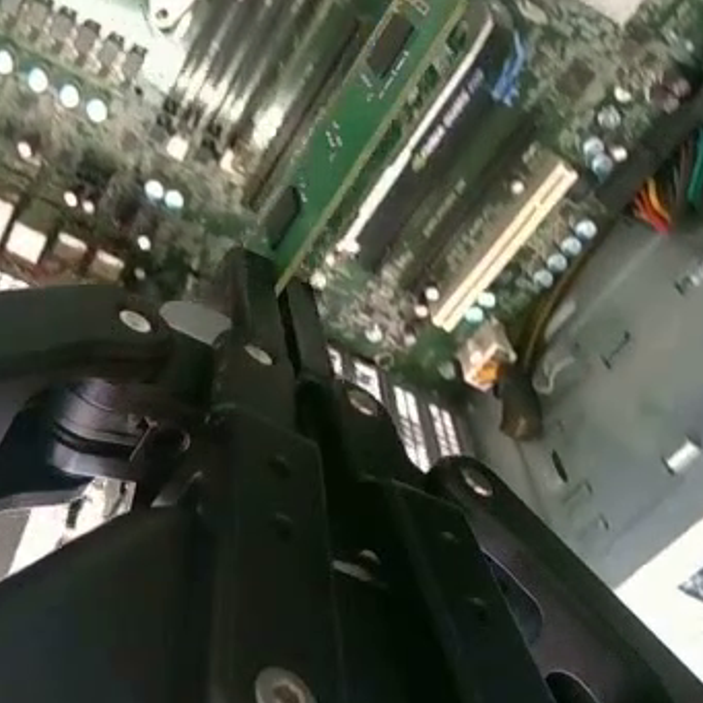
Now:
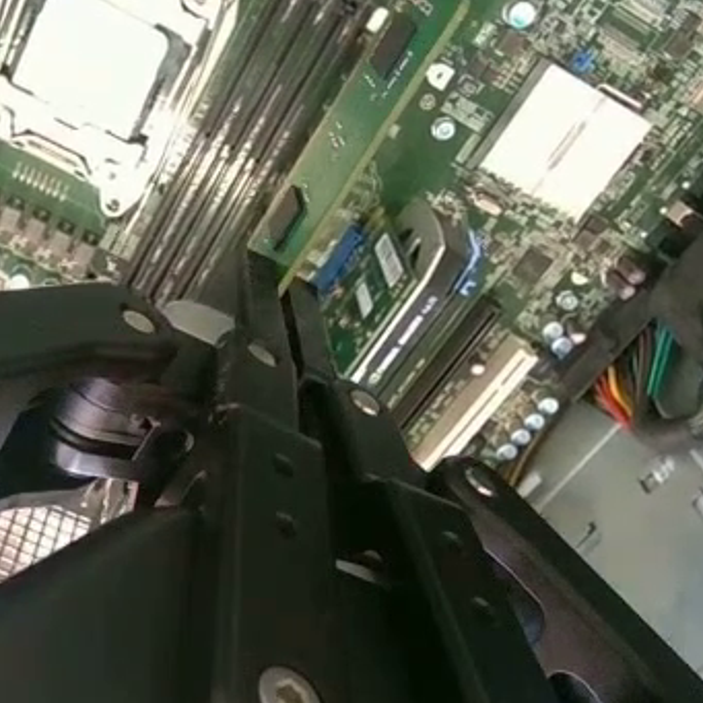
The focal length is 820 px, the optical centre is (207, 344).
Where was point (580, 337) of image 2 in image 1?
[621, 153]
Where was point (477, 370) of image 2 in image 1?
[516, 188]
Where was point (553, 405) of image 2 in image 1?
[591, 228]
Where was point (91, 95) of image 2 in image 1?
out of view
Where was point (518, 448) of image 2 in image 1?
[554, 275]
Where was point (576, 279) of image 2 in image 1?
[619, 95]
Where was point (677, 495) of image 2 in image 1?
out of view
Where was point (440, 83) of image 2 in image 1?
out of view
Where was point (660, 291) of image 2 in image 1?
out of view
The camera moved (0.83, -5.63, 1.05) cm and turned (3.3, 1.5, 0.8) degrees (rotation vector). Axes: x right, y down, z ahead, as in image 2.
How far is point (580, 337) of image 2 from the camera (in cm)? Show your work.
Match in image 1: (621, 153)
Lens distortion: small
Without the rotation = (621, 153) rotated by (-3.3, -1.5, -0.8) degrees = (587, 199)
Parallax in y = 199 − 337 = -138 px
Pixels from centre = 199 − 344 = -145 px
Depth = (focal length × move down − pixels from centre × move ahead) / parallax = (820 × (-5.63) − (-145) × 1.05) / (-138) = (-4616.6 − (-152.25)) / (-138) = -4464.35 / (-138) = 32.4 cm
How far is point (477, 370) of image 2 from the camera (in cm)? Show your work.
Match in image 1: (516, 188)
Lens distortion: small
Without the rotation = (516, 188) rotated by (-3.3, -1.5, -0.8) degrees = (487, 234)
Parallax in y = 234 − 370 = -136 px
Pixels from centre = 234 − 344 = -110 px
Depth = (focal length × move down − pixels from centre × move ahead) / parallax = (820 × (-5.63) − (-110) × 1.05) / (-136) = (-4616.6 − (-115.5)) / (-136) = -4501.1 / (-136) = 33.1 cm
